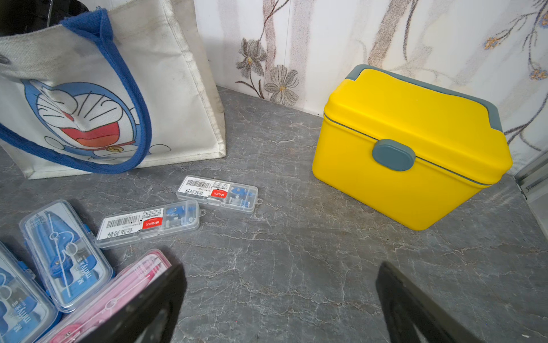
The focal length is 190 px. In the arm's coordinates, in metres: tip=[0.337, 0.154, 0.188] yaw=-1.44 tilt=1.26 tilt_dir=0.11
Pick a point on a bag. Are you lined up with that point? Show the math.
Bag: at (178, 89)
Going straight down, the gripper lands at: (271, 333)
Offset right in the picture ≈ -0.143 m
Offset up in the picture ≈ 0.234 m
Picture right, in the arm's axes = (cos(yaw), sin(yaw)) = (cos(-1.44), sin(-1.44)) = (0.130, -0.991)
Picture up, in the arm's axes = (-sin(yaw), cos(yaw)) = (0.991, 0.130)
Move = offset right × picture right + offset up × picture up = -0.143 × (0.130, -0.991) + 0.234 × (0.991, 0.130) = (0.213, 0.172) m
Goal = tip + move = (0.337, 0.154) + (0.213, 0.172) = (0.550, 0.326) m
Distance to move = √(0.213² + 0.172²) = 0.274 m
Lined up (within 0.02 m)? 0.274 ≥ 0.02, so no
